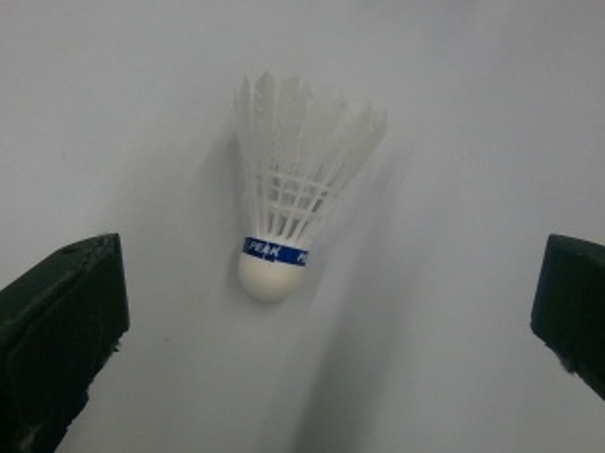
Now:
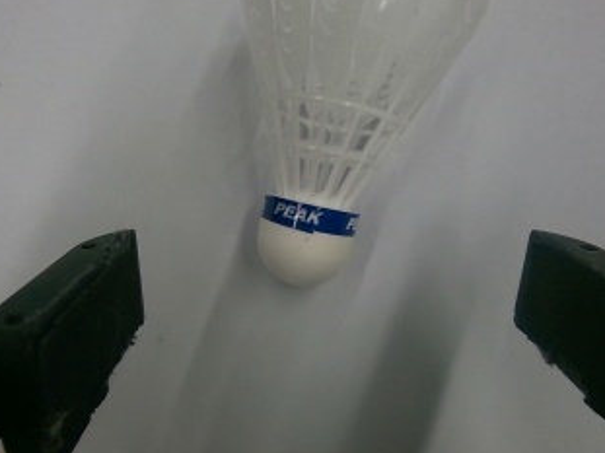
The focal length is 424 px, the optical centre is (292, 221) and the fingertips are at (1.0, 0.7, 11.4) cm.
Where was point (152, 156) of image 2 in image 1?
[165, 207]
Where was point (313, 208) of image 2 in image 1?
[275, 245]
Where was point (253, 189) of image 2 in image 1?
[238, 235]
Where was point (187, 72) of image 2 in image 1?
[195, 152]
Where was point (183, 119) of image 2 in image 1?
[191, 183]
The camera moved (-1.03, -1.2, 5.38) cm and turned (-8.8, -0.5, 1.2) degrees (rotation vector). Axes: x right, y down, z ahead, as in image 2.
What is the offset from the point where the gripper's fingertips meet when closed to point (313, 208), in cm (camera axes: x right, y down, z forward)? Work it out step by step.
In image 1: (275, 245)
Lens distortion: small
With the camera's turn undone = (275, 245) rotated by (8.8, 0.5, -1.2) degrees = (278, 180)
Shift in x = 278 − 313 = -35 px
Pixels from centre = 278 − 292 = -14 px
Depth = (focal length × move right − pixels from centre × move ahead) ÷ shift = (424 × (-1.03) − (-14) × 5.38) ÷ (-35) = (-436.72 − (-75.32)) ÷ (-35) = -361.4 ÷ (-35) = 10.3 cm
Right of the camera = (x − centre x) × depth ÷ focal length = (313 − 292) × 10.3 ÷ 424 = 0.5 cm
Down from the camera = (y − centre y) × depth ÷ focal length = (208 − 221) × 10.3 ÷ 424 = -0.3 cm
From the fingertips = (right, down, depth) − fingertips = (0.5, -0.3, 10.3) − (1.0, 0.7, 11.4) = (-0.5, -1.0, -1.1) cm
Is that point where the fingertips would close? maybe
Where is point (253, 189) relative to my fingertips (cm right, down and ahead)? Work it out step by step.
In image 1: (238, 235)
Lens distortion: small
With the camera's turn undone = (238, 235) rotated by (8.8, 0.5, -1.2) degrees = (241, 171)
Shift in y = 171 − 189 = -18 px
Pixels from centre = 171 − 221 = -50 px
Depth = (focal length × move down − pixels from centre × move ahead) ÷ shift = (424 × (-1.2) − (-50) × 5.38) ÷ (-18) = (-508.8 − (-269)) ÷ (-18) = -239.8 ÷ (-18) = 13.3 cm
Right of the camera = (x − centre x) × depth ÷ focal length = (253 − 292) × 13.3 ÷ 424 = -1.2 cm
Down from the camera = (y − centre y) × depth ÷ focal length = (189 − 221) × 13.3 ÷ 424 = -1.0 cm
From the fingertips = (right, down, depth) − fingertips = (-1.2, -1.0, 13.3) − (1.0, 0.7, 11.4) = (-2.2, -1.7, 1.9) cm
Is that point where the fingertips would close? no
